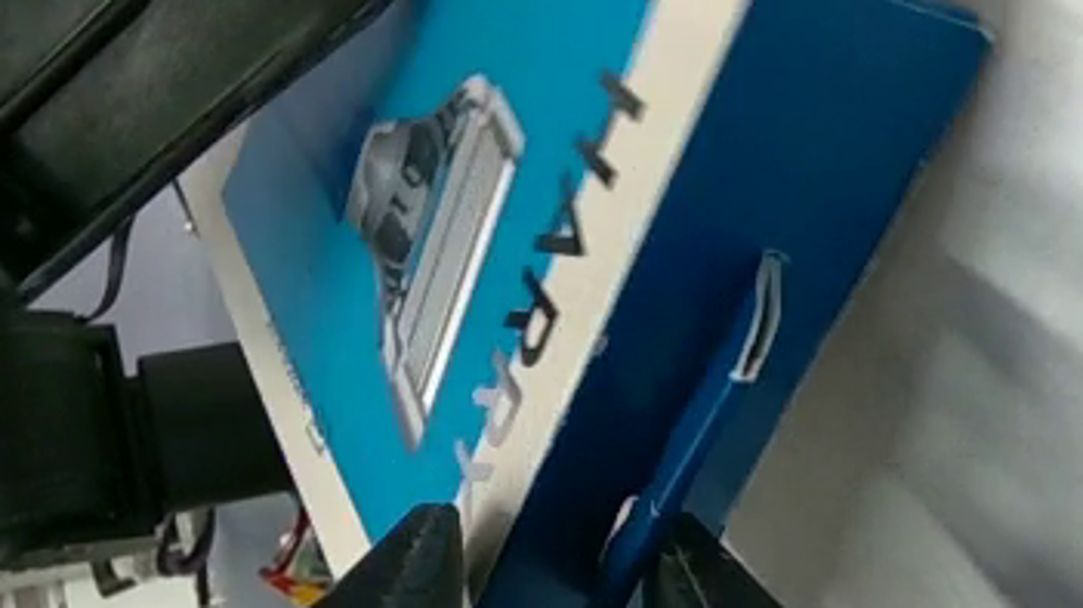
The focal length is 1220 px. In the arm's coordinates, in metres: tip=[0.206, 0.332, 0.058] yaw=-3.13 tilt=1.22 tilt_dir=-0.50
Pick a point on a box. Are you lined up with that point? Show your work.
Box: pixel (643, 109)
Spot straight below the gripper: (528, 513)
Gap right in the image ≈ 0.007 m
Gap up in the image ≈ 0.050 m
Image right, in the arm's axes = (cos(yaw), sin(yaw)) = (cos(-3.13), sin(-3.13)) = (-1.000, -0.012)
Image up, in the arm's axes = (-sin(yaw), cos(yaw)) = (0.012, -1.000)
Move = gap right * image right + gap up * image up = 0.007 * (-1.000, -0.012) + 0.050 * (0.012, -1.000) = (-0.006, -0.050) m
New position = tip + move = (0.206, 0.332) + (-0.006, -0.050) = (0.200, 0.282) m
Length of the move = sqrt((-0.006)^2 + (-0.050)^2) = 0.050 m
Lined up (within 0.02 m)? 0.050 >= 0.02, so no
